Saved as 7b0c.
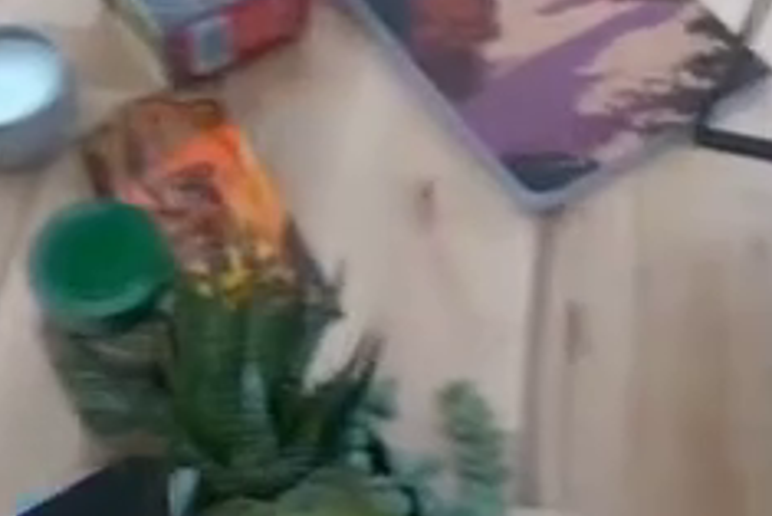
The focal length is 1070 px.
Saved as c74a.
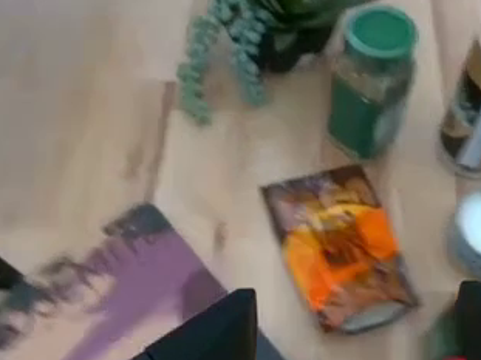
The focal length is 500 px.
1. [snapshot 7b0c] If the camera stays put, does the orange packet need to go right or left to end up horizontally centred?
right
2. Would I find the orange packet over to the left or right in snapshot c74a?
right
